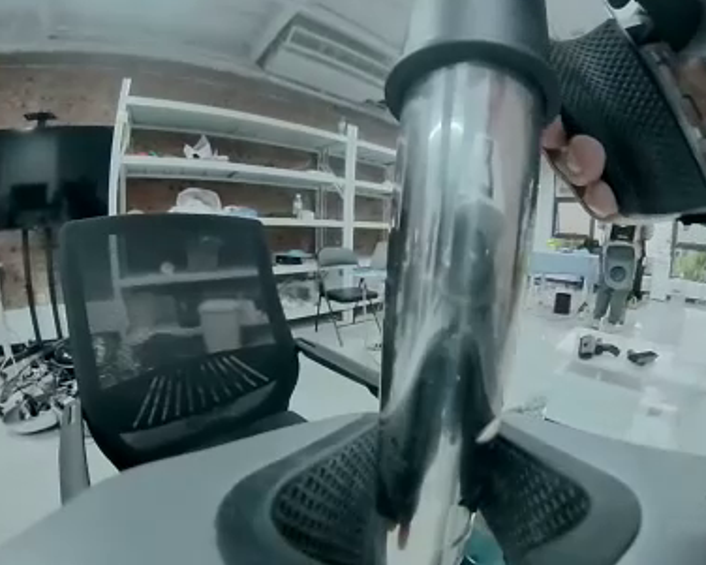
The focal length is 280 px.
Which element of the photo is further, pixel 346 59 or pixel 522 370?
pixel 346 59

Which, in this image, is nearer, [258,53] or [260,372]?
[260,372]

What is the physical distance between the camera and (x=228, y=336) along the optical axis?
0.682 meters

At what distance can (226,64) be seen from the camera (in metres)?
2.520

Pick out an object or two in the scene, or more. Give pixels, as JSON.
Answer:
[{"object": "vacuum wand", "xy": [455, 361]}]

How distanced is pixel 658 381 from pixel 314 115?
13.238 feet

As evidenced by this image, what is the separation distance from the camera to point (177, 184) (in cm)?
260.3

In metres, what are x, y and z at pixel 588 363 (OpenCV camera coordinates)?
(1.077, 0.397, 1.019)

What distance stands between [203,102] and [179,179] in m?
0.828

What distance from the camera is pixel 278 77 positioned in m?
2.852

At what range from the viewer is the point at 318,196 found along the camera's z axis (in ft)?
11.153

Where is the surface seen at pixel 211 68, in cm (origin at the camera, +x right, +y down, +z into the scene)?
(-158.9, -217.9, 253.9)

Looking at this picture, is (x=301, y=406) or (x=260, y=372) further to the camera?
(x=301, y=406)

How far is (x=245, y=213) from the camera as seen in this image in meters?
2.413

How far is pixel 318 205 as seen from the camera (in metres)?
3.414

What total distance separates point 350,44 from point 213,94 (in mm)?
1489

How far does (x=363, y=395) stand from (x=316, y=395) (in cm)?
28.3

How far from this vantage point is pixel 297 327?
2902mm
